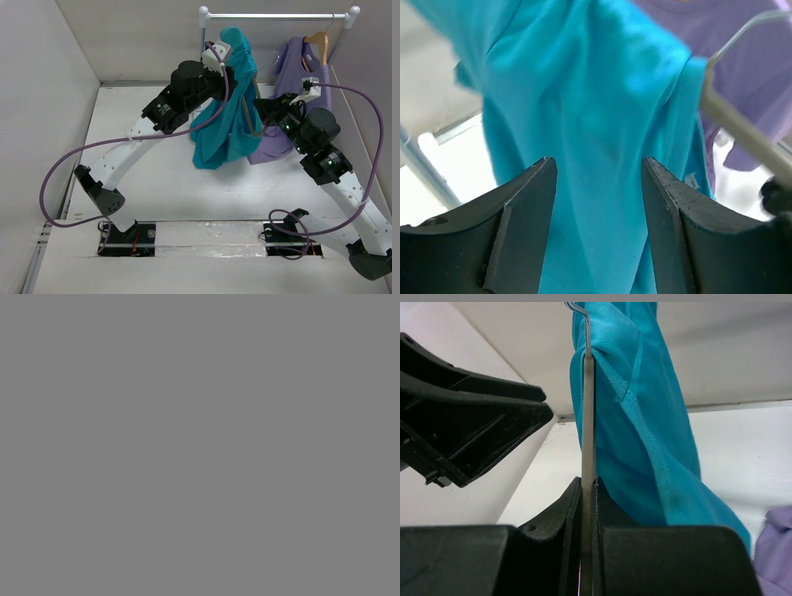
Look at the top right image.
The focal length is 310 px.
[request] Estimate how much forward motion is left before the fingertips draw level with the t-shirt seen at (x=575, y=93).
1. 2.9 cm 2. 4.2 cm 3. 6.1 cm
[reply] 2
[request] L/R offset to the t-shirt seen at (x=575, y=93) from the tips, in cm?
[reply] left by 1.3 cm
